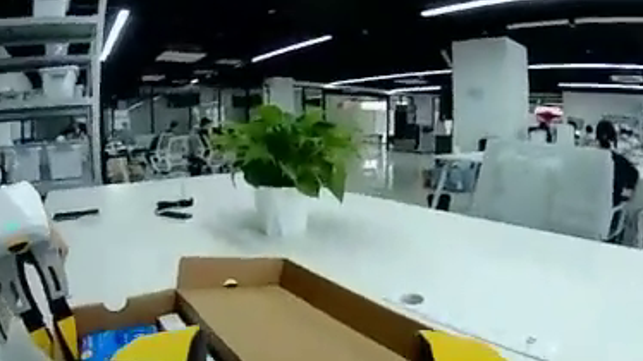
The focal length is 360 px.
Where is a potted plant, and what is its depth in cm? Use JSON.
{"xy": [289, 155], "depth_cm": 86.0}
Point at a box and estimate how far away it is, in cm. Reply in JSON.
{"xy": [312, 354], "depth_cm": 29.6}
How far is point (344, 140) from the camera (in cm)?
87.8
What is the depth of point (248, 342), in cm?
29.7
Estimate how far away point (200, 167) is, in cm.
567.8
